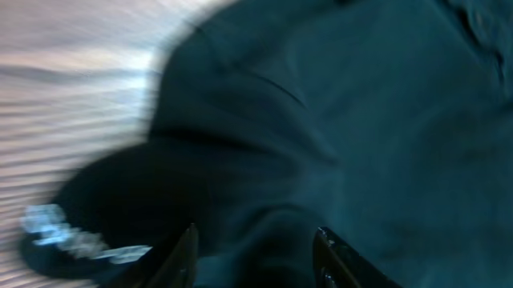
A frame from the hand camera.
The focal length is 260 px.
Left or right of the claw is the white logo? Tell me briefly.
My answer: left.
the move, not forward, that aims the claw at the dark fabric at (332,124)? Report lengths in cm. Reply in plain English.
Needs 4.7 centimetres to the right and 1.3 centimetres up to point at the dark fabric.
depth of the white logo
Report lengths in cm. Tell me briefly.
Roughly 11.4 centimetres.
How much farther forward along the tool axis is the dark fabric than the fingertips? Report lengths in cm. Tell me briefly.
Roughly 7.9 centimetres ahead of the tips.
